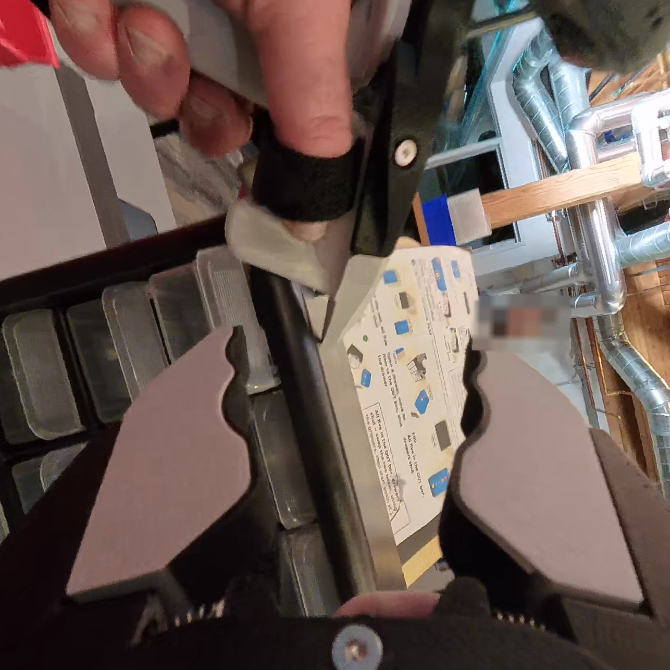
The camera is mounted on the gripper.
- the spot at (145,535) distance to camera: 65 millimetres.
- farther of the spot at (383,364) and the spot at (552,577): The spot at (383,364).
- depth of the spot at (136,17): 121 millimetres.
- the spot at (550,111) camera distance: 3374 millimetres.
